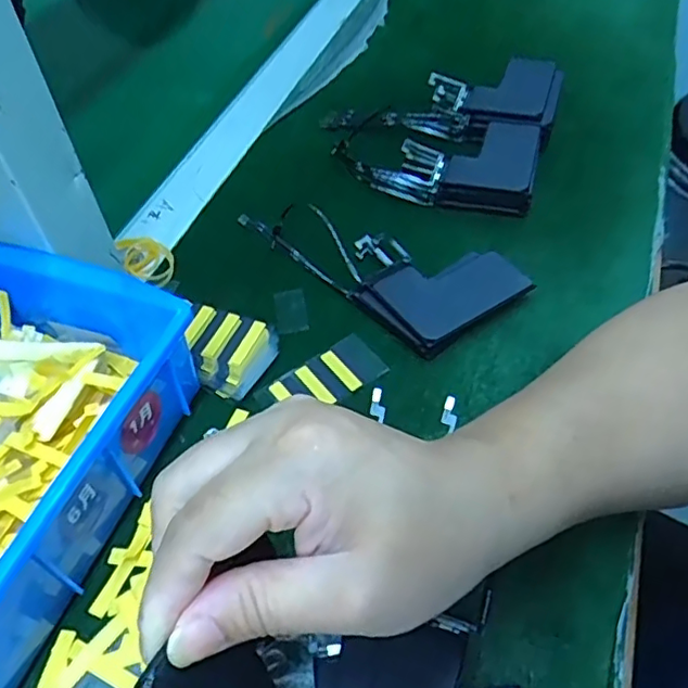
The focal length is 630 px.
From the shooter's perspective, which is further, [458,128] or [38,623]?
[458,128]

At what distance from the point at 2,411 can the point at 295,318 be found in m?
0.159

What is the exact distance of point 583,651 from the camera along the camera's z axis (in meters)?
0.250

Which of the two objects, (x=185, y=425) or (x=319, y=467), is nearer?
(x=319, y=467)

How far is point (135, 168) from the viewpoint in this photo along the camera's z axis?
1.902 meters

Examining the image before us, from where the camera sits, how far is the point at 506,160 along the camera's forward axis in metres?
0.473

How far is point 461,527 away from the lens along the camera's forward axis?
18.2 cm

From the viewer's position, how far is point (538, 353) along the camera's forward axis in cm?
35.0

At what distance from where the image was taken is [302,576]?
17.4 centimetres

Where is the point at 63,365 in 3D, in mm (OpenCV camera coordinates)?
(-142, 11, 321)

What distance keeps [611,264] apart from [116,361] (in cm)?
29.7

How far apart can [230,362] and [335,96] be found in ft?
0.949

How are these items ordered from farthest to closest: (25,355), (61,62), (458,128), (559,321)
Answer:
(61,62) > (458,128) > (559,321) > (25,355)

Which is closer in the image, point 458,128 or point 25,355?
point 25,355

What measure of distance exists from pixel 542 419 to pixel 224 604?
0.122 meters

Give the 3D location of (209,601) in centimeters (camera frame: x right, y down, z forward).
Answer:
(-3.8, 7.2, 17.7)

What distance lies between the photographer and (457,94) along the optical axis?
1.574 ft

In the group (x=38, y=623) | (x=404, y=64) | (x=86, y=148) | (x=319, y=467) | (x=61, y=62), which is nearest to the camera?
(x=319, y=467)

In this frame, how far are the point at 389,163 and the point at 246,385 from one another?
19.3 cm

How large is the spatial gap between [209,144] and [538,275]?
0.910 feet

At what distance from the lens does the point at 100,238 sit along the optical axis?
1.150 feet

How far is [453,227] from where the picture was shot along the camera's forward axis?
16.82 inches

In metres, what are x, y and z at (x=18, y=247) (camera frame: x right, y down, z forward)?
(-0.165, -0.049, 0.321)
